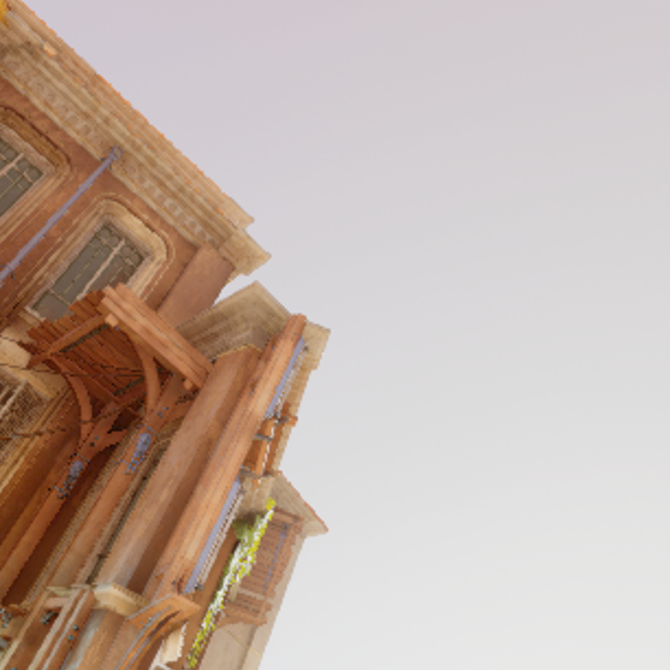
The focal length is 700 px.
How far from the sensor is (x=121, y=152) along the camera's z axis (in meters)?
13.7

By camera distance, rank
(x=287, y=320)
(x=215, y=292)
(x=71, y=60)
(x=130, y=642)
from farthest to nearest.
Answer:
(x=71, y=60) > (x=215, y=292) > (x=287, y=320) > (x=130, y=642)

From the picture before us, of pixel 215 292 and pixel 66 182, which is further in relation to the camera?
pixel 215 292

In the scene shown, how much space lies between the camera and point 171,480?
849cm

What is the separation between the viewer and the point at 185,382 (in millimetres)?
9880

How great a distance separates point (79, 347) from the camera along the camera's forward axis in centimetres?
1080

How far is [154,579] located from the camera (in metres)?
7.39

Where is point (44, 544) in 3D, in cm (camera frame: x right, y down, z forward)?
(-418, 303, 994)

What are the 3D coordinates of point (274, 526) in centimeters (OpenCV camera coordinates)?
(-183, 563, 1998)

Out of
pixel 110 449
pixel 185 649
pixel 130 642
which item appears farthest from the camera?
pixel 185 649

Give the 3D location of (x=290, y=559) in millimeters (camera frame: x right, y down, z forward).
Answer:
(-1481, 7028, 21241)

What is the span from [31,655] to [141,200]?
352 inches

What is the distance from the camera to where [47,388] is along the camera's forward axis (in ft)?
37.1

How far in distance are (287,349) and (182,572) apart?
321 cm

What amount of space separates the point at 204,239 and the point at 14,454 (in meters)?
5.66

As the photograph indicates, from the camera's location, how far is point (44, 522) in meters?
9.90

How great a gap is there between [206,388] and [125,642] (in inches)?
146

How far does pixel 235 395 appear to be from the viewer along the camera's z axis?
369 inches

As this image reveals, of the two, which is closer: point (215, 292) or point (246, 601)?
point (215, 292)

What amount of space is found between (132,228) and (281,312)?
5.12 m

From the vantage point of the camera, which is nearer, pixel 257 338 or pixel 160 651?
pixel 160 651

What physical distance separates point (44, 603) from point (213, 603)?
20.5 feet

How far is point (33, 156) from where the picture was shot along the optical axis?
42.7 feet
